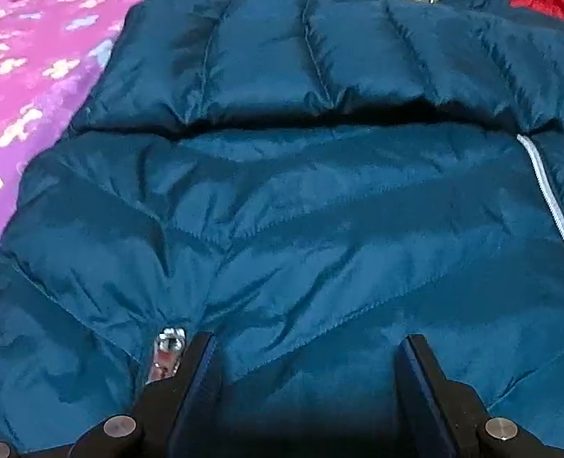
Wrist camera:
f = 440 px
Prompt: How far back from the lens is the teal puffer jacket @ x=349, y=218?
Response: The teal puffer jacket @ x=349, y=218 sits about 17.1 cm away.

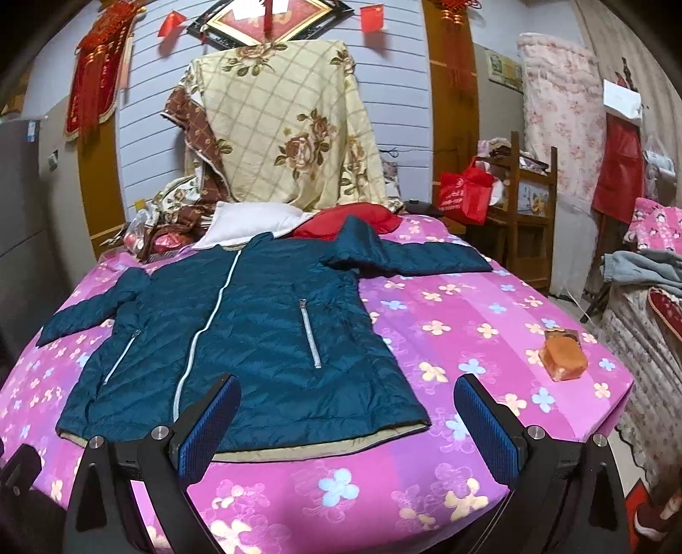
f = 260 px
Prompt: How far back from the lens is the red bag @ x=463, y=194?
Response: The red bag @ x=463, y=194 sits about 113.1 cm away.

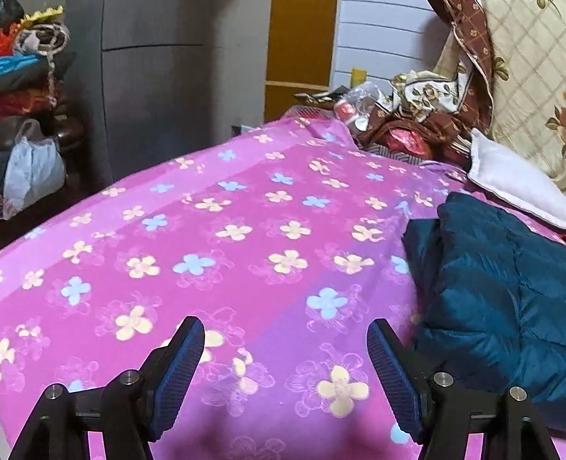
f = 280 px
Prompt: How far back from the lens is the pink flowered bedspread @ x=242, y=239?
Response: The pink flowered bedspread @ x=242, y=239 sits about 33.5 cm away.

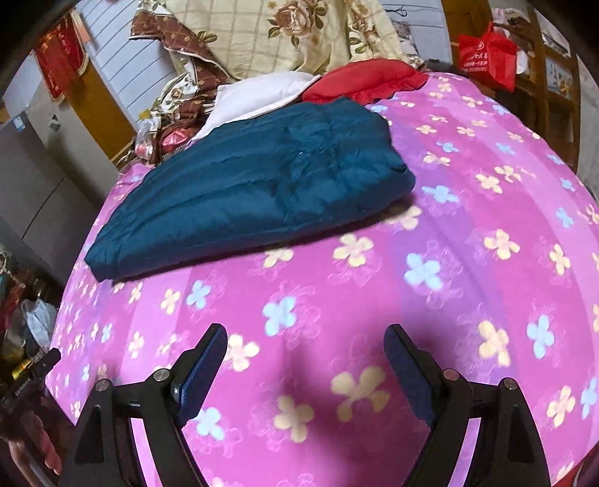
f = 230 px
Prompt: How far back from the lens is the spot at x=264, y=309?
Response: The spot at x=264, y=309 sits about 22.6 cm away.

